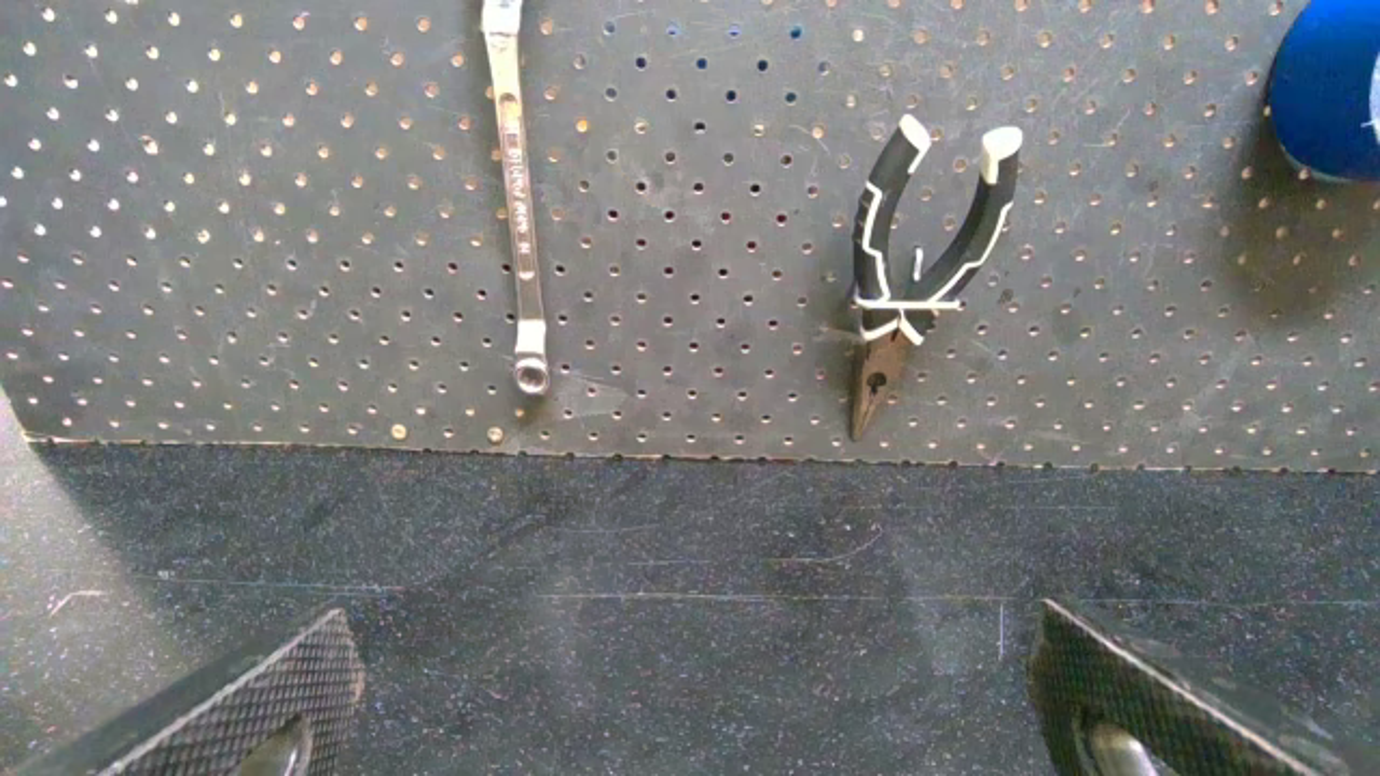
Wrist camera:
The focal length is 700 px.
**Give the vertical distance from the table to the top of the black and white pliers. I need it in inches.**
about 6.9 inches

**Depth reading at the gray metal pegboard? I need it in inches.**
about 12.8 inches

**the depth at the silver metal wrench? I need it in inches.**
about 13.2 inches

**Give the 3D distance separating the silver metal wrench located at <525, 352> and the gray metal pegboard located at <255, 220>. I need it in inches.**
about 5.5 inches

